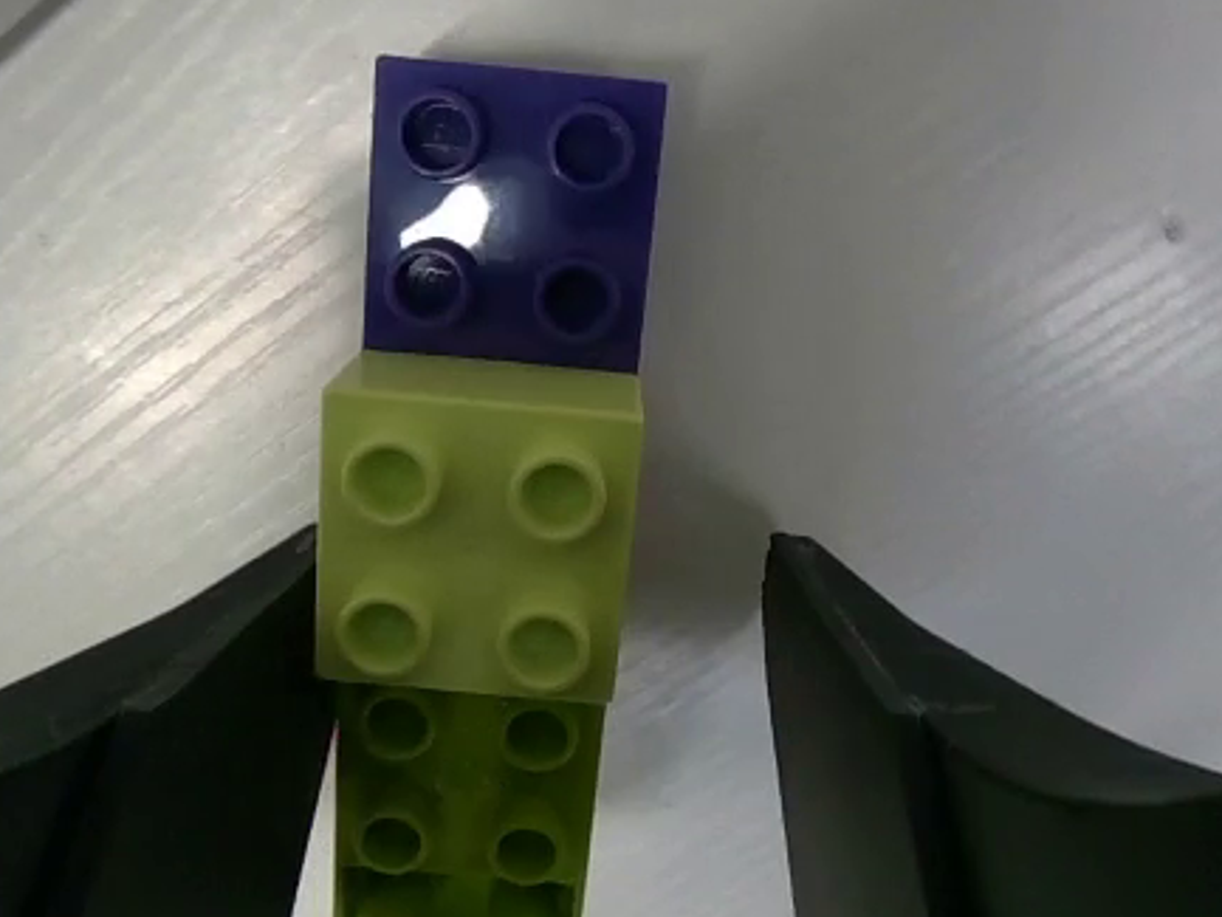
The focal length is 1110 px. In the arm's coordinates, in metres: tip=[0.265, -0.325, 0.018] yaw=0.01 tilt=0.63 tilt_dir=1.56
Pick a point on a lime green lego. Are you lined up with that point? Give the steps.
Lime green lego: pixel (481, 481)
Going straight down, the gripper lands at: (544, 557)
Offset right in the picture ≈ -0.005 m
Offset up in the picture ≈ 0.022 m
Picture right, in the arm's axes = (cos(yaw), sin(yaw)) = (cos(0.01), sin(0.01)) = (1.000, 0.010)
Picture up, in the arm's axes = (-sin(yaw), cos(yaw)) = (-0.010, 1.000)
Move = offset right × picture right + offset up × picture up = -0.005 × (1.000, 0.010) + 0.022 × (-0.010, 1.000) = (-0.005, 0.022) m
New position = tip + move = (0.265, -0.325) + (-0.005, 0.022) = (0.260, -0.303) m
Distance to move = √((-0.005)² + 0.022²) = 0.023 m
Lined up (within 0.02 m)? 0.023 ≥ 0.02, so no
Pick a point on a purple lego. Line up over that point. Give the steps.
Purple lego: pixel (512, 176)
Going straight down, the gripper lands at: (544, 557)
Offset right in the picture ≈ -0.002 m
Offset up in the picture ≈ 0.051 m
Picture right, in the arm's axes = (cos(yaw), sin(yaw)) = (cos(0.01), sin(0.01)) = (1.000, 0.010)
Picture up, in the arm's axes = (-sin(yaw), cos(yaw)) = (-0.010, 1.000)
Move = offset right × picture right + offset up × picture up = -0.002 × (1.000, 0.010) + 0.051 × (-0.010, 1.000) = (-0.003, 0.051) m
New position = tip + move = (0.265, -0.325) + (-0.003, 0.051) = (0.262, -0.274) m
Distance to move = √((-0.003)² + 0.051²) = 0.051 m
Lined up before moving (within 0.02 m)? 0.051 ≥ 0.02, so no
